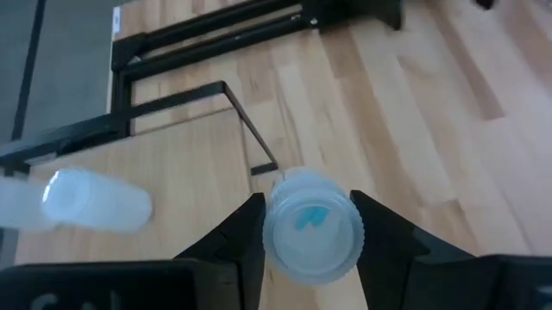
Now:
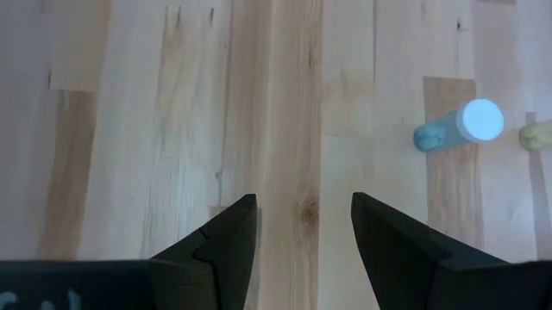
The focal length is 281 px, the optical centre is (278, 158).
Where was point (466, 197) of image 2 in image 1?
out of view
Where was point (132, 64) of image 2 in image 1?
out of view
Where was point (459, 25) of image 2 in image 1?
out of view
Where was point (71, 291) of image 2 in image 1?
on the gripper
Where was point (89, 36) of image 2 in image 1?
out of view
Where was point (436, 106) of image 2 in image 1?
out of view
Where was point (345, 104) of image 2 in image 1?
out of view
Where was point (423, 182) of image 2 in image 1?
out of view
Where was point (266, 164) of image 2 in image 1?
out of view
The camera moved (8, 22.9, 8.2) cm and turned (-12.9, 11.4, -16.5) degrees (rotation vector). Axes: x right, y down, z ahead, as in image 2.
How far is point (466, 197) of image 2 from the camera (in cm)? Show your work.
In image 1: out of view, so can't triangulate
Depth ~ 22.6 cm
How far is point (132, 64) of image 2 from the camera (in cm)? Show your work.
In image 1: out of view, so can't triangulate
Depth ~ 22.2 cm
